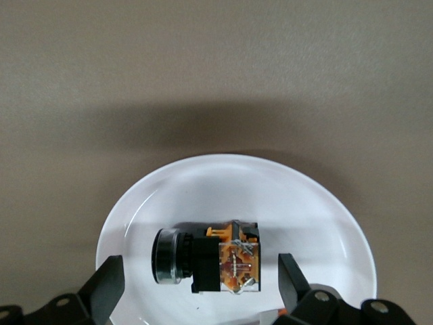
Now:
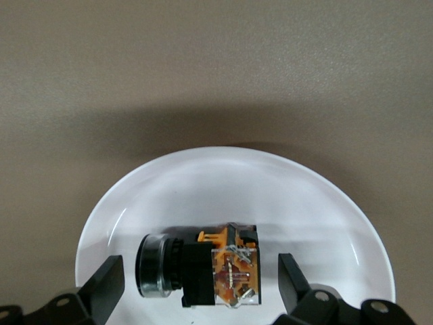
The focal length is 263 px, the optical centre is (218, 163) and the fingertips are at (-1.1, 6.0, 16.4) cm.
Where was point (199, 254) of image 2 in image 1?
[207, 247]
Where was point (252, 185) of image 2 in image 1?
[253, 187]
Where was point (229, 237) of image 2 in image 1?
[234, 233]
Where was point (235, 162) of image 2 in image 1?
[238, 166]
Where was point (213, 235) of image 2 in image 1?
[219, 231]
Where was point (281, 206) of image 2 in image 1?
[279, 205]
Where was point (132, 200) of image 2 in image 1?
[148, 198]
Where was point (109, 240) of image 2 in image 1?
[126, 232]
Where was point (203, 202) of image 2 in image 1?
[211, 201]
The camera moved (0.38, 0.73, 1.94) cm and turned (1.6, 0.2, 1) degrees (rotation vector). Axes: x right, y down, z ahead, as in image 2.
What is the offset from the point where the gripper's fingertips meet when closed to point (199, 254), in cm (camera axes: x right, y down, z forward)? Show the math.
Same point in image 1: (207, 247)
Lens distortion: small
With the camera's turn undone = (207, 247) rotated by (-1.6, -0.2, -1) degrees = (208, 255)
Disparity in x = 208 - 199 = 9 px, too small to triangulate
Depth by eye ≈ 13.9 cm
Right of the camera = (x - centre x) · depth / focal length = (199 - 218) · 13.9 / 263 = -1.0 cm
Down from the camera = (y - centre y) · depth / focal length = (254 - 163) · 13.9 / 263 = 4.8 cm
From the fingertips = (right, down, depth) - fingertips = (-1.0, 4.8, 13.9) - (-1.1, 6.0, 16.4) = (0.1, -1.2, -2.5) cm
If I closed now, would that point be between the fingertips? maybe
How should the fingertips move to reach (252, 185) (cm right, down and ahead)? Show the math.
Same point in image 1: (253, 187)
Lens distortion: small, but the point shifts too little to triangulate reliably
Depth by eye ≈ 14.8 cm
Right of the camera = (x - centre x) · depth / focal length = (252 - 218) · 14.8 / 263 = 1.9 cm
Down from the camera = (y - centre y) · depth / focal length = (185 - 163) · 14.8 / 263 = 1.2 cm
From the fingertips = (right, down, depth) - fingertips = (1.9, 1.2, 14.8) - (-1.1, 6.0, 16.4) = (3.0, -4.8, -1.6) cm
If I closed now, would that point be between the fingertips? no
